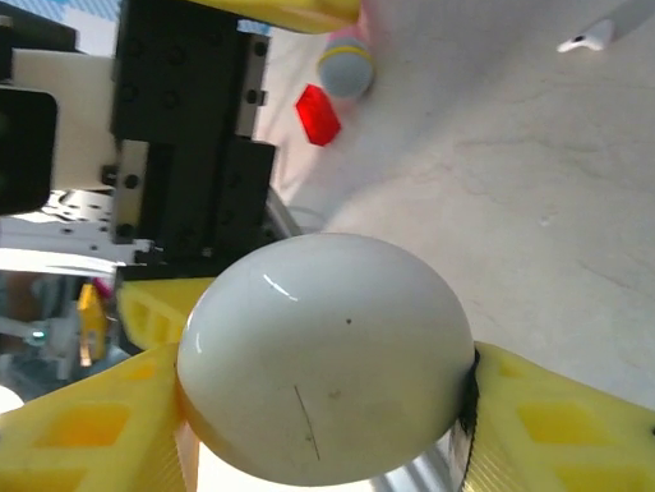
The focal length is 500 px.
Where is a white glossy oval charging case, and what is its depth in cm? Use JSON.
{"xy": [327, 358], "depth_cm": 7.1}
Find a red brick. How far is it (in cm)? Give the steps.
Pixel: (317, 115)
Endpoints: (300, 123), (332, 107)
Size in the image = sqrt((332 - 300)^2 + (123 - 107)^2) = 36 px
Physical size: about 3.6 cm
Distance from the camera = focal length * physical size / size in the image = 500 * 3.6 / 36 = 50.0 cm
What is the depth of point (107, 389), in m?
0.07
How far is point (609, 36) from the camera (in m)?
0.28
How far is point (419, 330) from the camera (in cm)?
7.4
